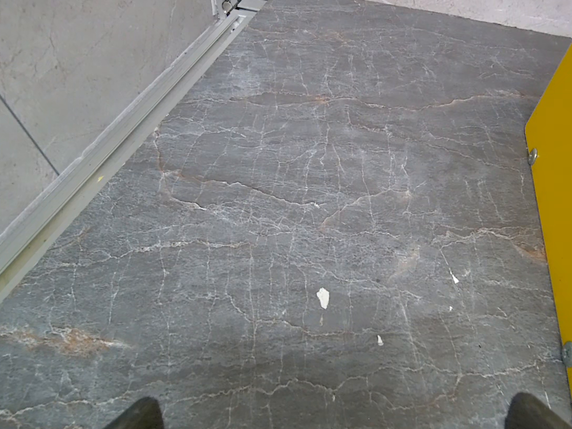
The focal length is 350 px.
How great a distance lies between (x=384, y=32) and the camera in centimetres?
33.2

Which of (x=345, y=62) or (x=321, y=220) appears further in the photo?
(x=345, y=62)

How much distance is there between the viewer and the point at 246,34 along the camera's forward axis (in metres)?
0.341

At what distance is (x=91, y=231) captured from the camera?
213 millimetres

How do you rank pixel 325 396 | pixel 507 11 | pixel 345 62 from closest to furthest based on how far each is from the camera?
pixel 325 396 → pixel 345 62 → pixel 507 11

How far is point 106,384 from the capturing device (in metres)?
0.163

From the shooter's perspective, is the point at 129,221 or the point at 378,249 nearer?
the point at 378,249

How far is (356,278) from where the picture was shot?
0.598 ft

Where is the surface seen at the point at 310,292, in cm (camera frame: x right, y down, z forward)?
(1.4, 3.8, 18.0)

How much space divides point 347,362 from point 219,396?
0.188 ft

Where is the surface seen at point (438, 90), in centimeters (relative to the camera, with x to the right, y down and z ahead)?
(12.6, -9.5, 27.5)

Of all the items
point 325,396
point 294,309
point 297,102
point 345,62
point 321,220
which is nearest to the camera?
point 325,396

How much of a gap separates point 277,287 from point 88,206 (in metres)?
0.123

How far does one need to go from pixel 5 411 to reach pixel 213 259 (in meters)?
0.099

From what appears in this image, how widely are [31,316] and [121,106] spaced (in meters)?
0.221

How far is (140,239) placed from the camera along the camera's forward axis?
0.208 m

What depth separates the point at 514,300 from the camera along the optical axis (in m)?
0.166

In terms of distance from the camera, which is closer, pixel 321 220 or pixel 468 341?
pixel 468 341

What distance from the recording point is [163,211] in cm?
21.9

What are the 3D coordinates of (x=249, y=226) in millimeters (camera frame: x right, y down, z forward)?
(-20, 7, 208)

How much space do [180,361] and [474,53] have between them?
331 millimetres

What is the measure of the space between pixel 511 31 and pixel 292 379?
1.219 ft

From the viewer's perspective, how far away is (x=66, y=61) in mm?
295
